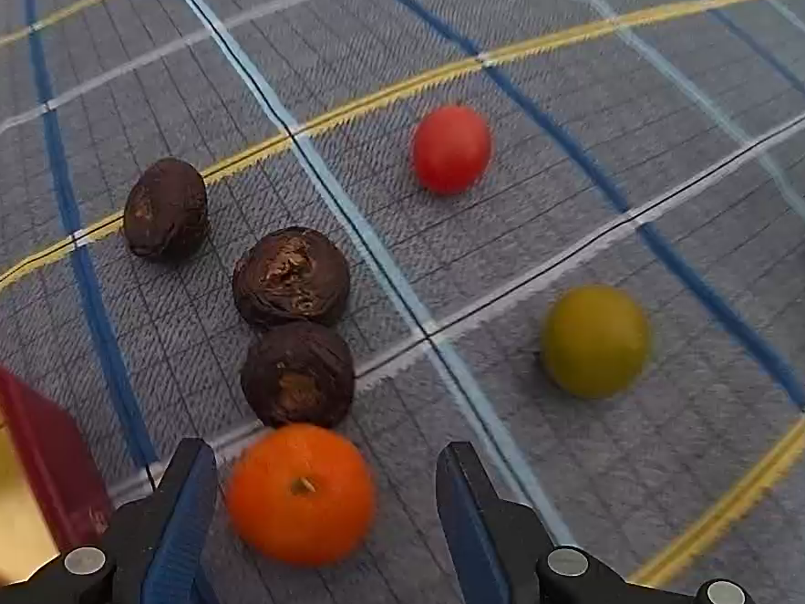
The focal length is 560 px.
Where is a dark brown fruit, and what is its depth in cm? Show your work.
Position in the image: (293, 275)
Endpoints: (233, 279), (349, 273)
Size in pixels = √((349 − 233)² + (279 − 273)²) = 116 px
Real size ≈ 3.8 cm
Depth = focal length × real size / size in pixels = 560 × 3.8 / 116 = 18.3 cm
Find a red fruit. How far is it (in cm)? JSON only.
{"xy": [449, 143], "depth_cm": 19.5}
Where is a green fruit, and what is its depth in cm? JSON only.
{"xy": [596, 328], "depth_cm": 15.1}
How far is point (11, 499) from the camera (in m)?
0.170
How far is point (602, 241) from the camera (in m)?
0.199
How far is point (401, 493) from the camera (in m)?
0.165
